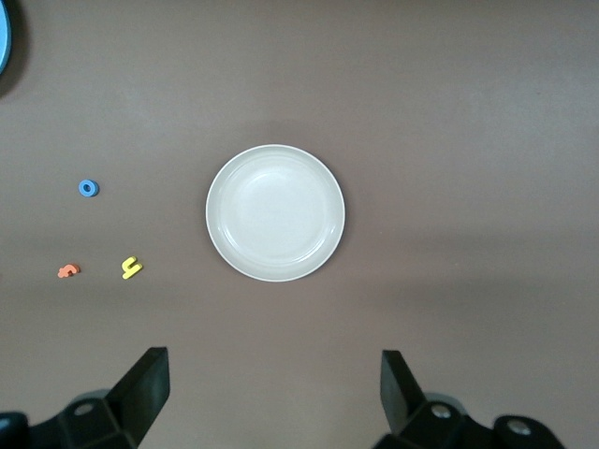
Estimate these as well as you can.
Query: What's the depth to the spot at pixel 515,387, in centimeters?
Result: Approx. 57.7 cm.
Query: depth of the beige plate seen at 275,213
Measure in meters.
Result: Approx. 0.537 m.
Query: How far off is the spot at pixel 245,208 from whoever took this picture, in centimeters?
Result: Approx. 53.6 cm.
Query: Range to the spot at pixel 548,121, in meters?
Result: Approx. 0.505 m.
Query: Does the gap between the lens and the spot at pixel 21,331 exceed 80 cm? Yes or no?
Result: No.
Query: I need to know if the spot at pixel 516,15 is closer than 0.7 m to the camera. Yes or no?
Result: Yes.
